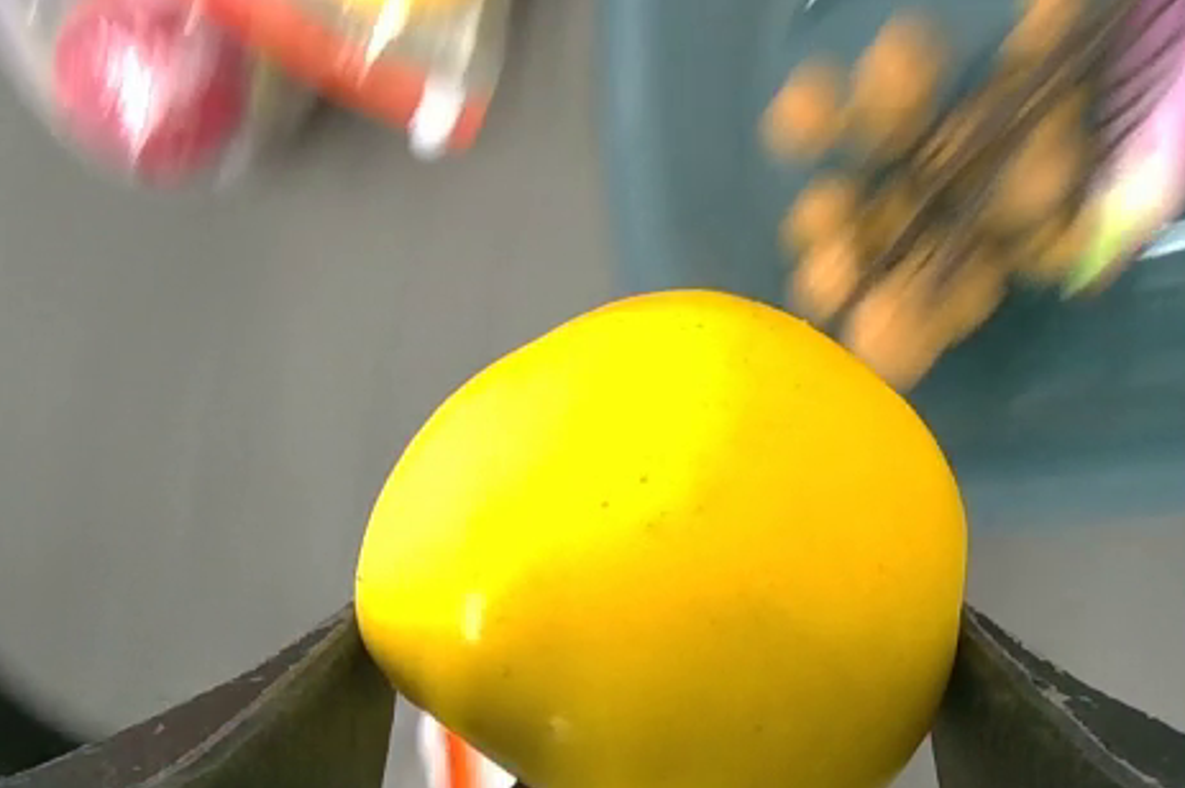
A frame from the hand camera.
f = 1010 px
What's the grasp width for the yellow fruit? Give it in mm. A rough figure will do. Reply in plain English.
The span of the yellow fruit from edge to edge is 71 mm.
Please report the distance between the lens and the yellow fruit. Give it in mm. A rough figure will do. Reply in plain English.
The yellow fruit has a depth from the camera of 107 mm.
